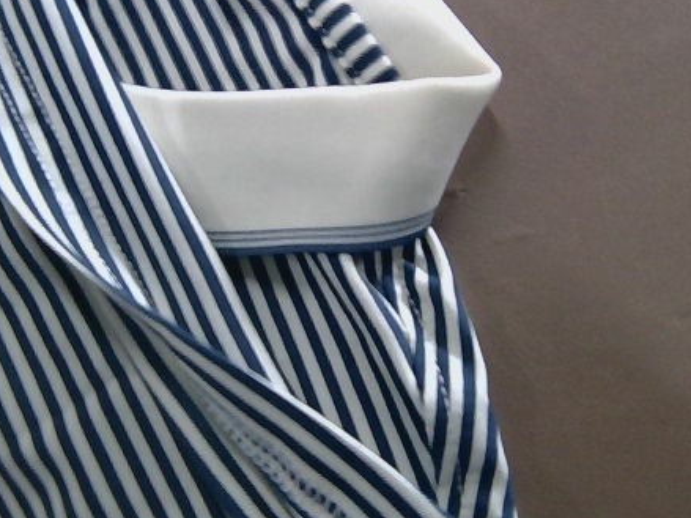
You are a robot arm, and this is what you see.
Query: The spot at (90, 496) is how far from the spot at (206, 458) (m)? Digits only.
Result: 0.031
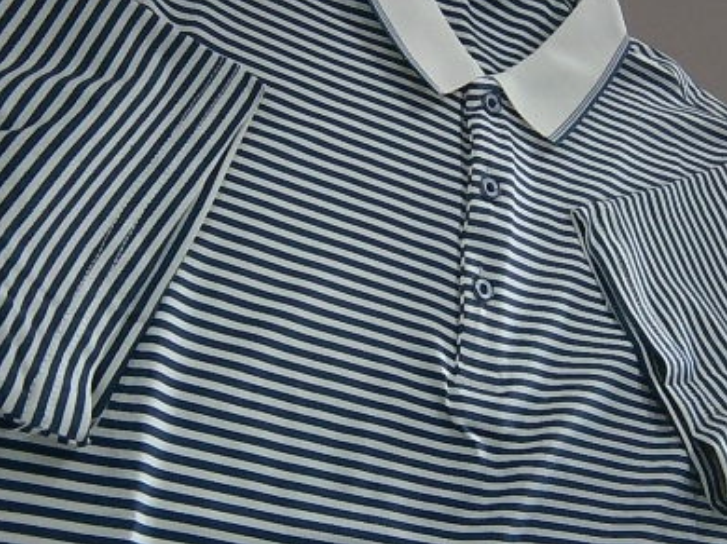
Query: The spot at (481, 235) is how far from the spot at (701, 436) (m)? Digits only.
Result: 0.148
